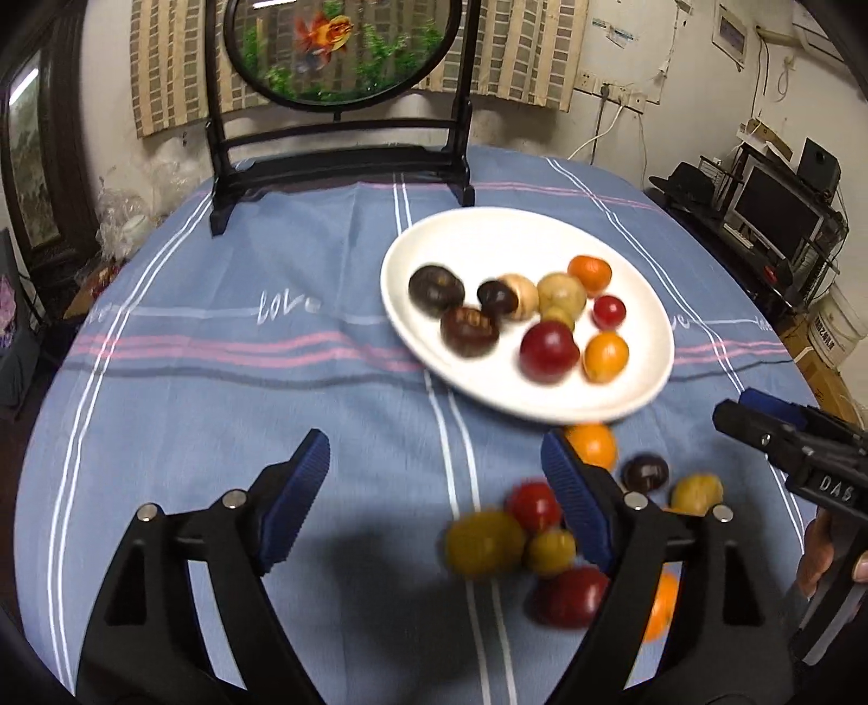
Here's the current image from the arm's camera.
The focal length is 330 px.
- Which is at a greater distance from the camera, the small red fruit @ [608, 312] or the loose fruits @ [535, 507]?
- the small red fruit
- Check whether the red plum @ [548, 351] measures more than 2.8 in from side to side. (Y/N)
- N
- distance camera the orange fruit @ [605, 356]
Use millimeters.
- about 213 mm
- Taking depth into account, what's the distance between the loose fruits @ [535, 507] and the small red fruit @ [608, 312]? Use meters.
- about 0.181 m
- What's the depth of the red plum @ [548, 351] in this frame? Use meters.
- about 0.206 m
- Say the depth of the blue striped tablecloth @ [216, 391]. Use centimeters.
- about 19.7 cm
